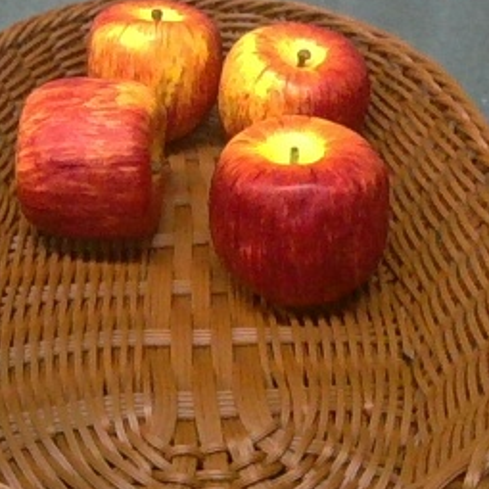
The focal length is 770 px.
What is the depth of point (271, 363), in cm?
27.3
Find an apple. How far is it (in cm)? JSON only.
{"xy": [300, 211], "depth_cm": 25.9}
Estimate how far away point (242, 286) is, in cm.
30.7
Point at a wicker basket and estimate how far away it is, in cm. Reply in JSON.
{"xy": [142, 426], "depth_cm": 25.0}
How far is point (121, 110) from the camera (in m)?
0.306
